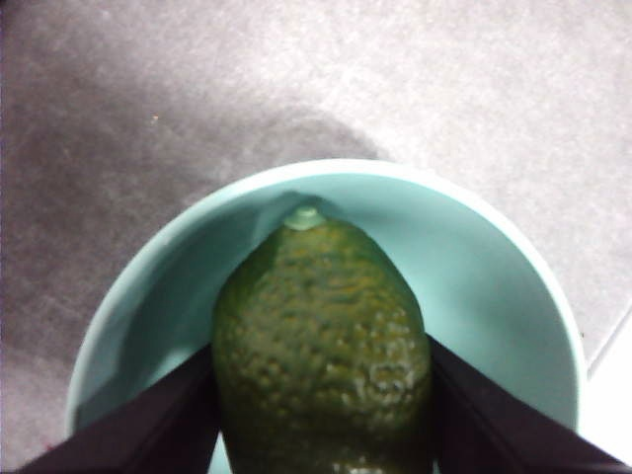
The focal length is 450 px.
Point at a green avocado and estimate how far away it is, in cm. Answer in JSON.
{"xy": [321, 350], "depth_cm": 9.0}
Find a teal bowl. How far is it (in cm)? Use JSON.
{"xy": [490, 296], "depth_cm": 13.0}
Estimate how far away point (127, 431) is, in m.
0.077
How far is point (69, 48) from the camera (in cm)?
14.2
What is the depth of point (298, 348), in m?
0.091
